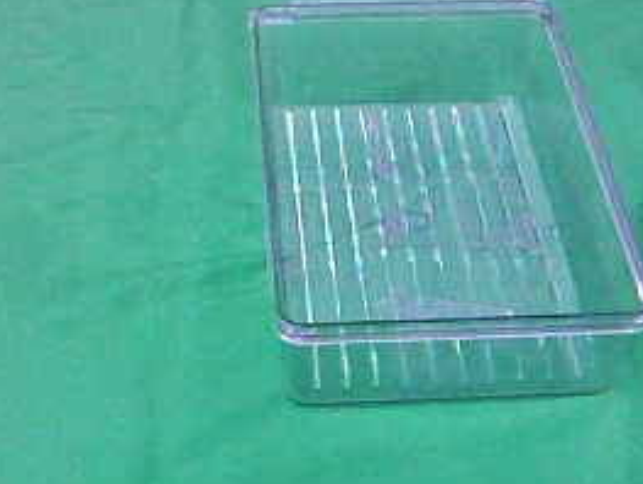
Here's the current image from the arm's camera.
Q: What's the camera's distance to the spot at pixel (370, 253), in millimetres?
A: approximately 498 mm
Q: How far are the spot at pixel (639, 470) and the spot at pixel (370, 253) from each other, in millimetres?
A: approximately 139 mm
Q: The spot at pixel (64, 67) to the spot at pixel (497, 477), how far, in millimetres?
A: approximately 291 mm
Q: Give me the depth of the spot at pixel (639, 470). I need it in millimetres.
A: approximately 428 mm
